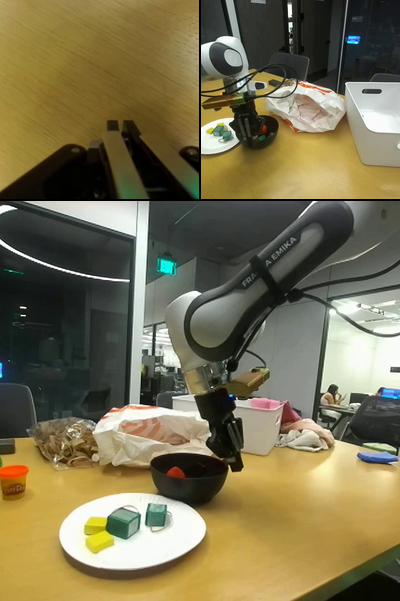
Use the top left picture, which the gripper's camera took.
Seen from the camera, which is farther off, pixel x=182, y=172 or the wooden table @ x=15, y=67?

the wooden table @ x=15, y=67

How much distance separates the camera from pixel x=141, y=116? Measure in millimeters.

238 millimeters

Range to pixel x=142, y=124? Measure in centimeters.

23.7 centimeters

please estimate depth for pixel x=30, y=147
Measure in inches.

9.9 inches

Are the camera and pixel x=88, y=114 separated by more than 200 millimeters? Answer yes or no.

yes

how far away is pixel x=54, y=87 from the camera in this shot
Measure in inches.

9.9 inches

